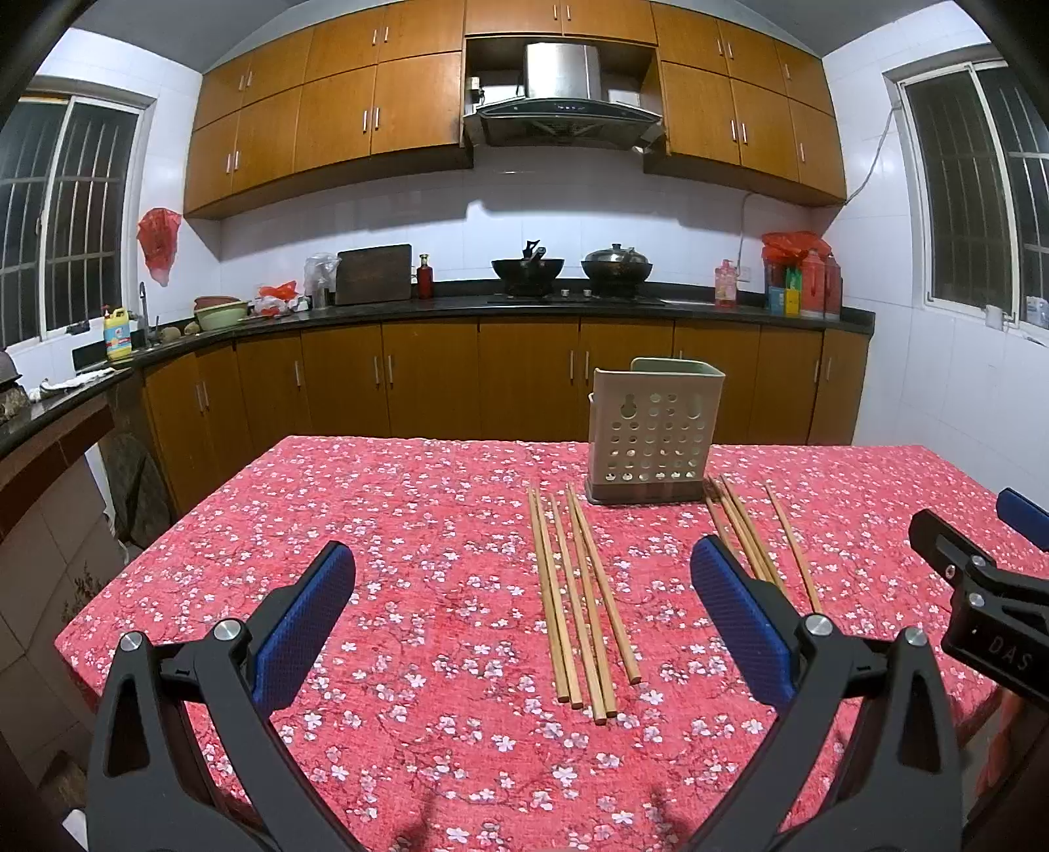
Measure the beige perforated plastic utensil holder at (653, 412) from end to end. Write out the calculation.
True size ≈ 15.7 cm
Edges: (652, 503), (658, 358)
Apparent size = √((658 − 652)² + (503 − 358)²) = 145 px
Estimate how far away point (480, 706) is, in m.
0.194
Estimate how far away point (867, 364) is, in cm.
149.9
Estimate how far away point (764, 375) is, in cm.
153.6
